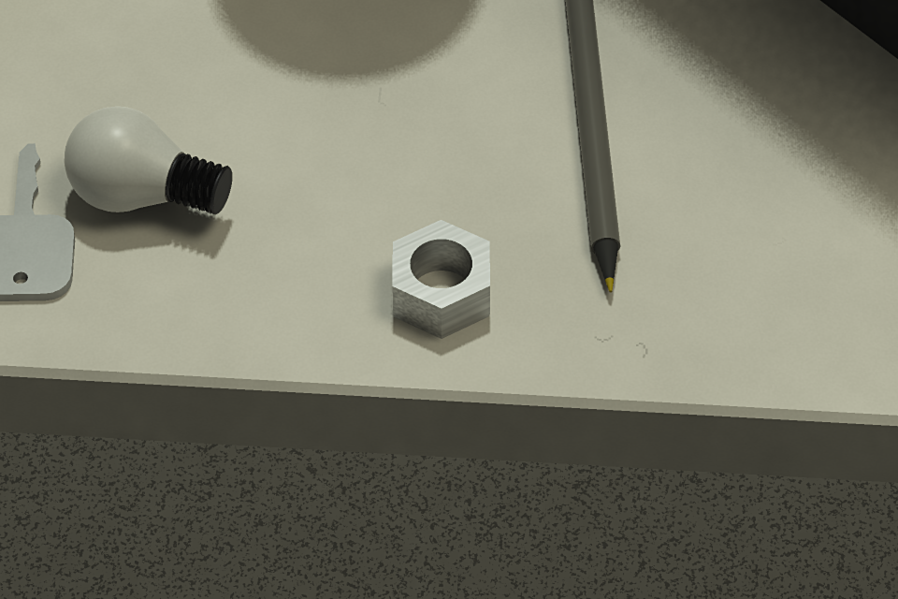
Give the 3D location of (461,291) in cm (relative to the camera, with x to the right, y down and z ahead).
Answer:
(0.3, -0.2, 80.4)

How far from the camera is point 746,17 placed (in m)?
0.881

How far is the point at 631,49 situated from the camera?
2.867 feet

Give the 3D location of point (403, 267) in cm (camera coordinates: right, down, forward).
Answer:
(-1.2, -0.8, 80.9)

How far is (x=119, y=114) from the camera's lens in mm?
823

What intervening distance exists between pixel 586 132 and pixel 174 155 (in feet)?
0.373

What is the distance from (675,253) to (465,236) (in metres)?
0.059

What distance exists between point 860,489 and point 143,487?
1.334 ft

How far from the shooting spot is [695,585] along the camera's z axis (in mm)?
1706

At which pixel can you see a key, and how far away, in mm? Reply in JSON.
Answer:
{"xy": [34, 242], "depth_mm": 828}

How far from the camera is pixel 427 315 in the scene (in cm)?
80.7

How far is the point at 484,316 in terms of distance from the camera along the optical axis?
0.815m

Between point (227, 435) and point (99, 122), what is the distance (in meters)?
0.090

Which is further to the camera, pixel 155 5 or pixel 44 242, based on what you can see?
pixel 155 5

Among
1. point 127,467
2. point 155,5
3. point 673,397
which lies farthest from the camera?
point 127,467

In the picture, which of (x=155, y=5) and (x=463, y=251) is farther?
(x=155, y=5)

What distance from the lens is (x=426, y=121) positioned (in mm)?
858

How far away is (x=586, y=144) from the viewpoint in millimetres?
844
